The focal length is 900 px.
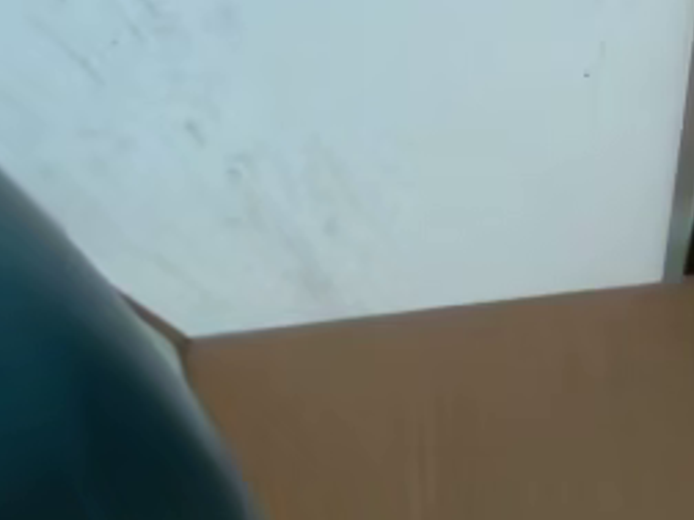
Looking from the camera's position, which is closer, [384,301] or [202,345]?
[384,301]

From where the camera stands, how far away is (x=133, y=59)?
36.1cm

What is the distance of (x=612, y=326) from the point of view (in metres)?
0.60

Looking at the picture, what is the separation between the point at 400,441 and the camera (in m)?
0.62

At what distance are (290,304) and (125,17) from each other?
0.32 meters

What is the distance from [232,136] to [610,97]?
0.17 meters

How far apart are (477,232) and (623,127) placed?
12.5 cm

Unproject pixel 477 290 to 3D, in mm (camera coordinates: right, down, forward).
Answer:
(91, 21, 615)

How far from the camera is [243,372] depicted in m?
0.67

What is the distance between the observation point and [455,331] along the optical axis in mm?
636

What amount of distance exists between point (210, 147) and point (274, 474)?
29.4 cm

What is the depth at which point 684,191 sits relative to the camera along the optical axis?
49.1 centimetres

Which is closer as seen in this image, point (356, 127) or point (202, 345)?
point (356, 127)

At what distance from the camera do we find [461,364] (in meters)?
0.62

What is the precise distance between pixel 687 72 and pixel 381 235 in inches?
7.94

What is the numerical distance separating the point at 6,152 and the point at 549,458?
378 millimetres

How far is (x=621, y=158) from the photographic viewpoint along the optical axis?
0.45 meters

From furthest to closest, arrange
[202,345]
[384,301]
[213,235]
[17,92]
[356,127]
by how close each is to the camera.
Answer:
[202,345]
[384,301]
[213,235]
[356,127]
[17,92]

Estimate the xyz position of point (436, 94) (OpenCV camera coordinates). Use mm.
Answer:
(40, -72, 392)

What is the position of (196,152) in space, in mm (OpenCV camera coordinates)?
(-70, -51, 428)

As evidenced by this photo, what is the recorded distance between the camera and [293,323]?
66.5 cm

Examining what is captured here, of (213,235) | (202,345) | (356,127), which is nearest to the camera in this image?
(356,127)
